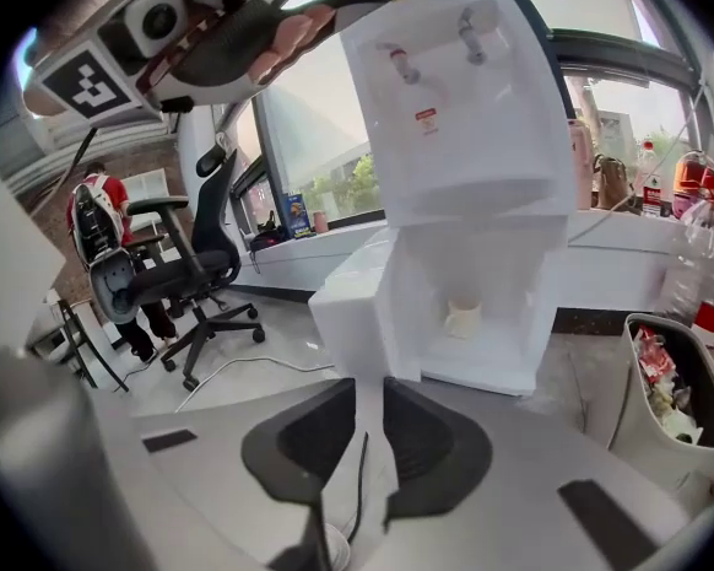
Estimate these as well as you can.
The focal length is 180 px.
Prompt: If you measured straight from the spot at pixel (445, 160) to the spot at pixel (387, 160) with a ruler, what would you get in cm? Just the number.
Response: 10

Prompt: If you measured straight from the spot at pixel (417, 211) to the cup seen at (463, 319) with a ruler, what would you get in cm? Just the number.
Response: 29

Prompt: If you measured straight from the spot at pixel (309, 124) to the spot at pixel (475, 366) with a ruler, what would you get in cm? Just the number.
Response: 149

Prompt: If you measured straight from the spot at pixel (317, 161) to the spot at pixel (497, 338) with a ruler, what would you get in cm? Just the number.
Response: 132

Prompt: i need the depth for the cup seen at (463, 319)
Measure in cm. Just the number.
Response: 42

